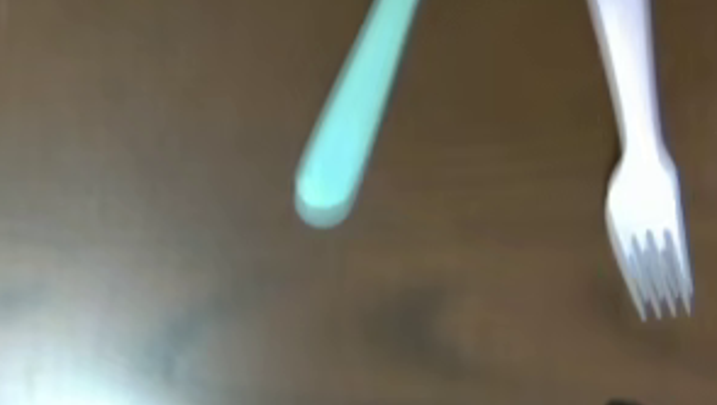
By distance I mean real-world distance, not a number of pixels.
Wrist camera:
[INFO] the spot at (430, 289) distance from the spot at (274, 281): 2.3 inches.
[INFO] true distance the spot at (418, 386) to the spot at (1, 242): 6.7 inches.
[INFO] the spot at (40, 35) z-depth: 10.7 inches.
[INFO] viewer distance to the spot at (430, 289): 12.3 inches.
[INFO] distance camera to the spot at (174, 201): 11.4 inches.
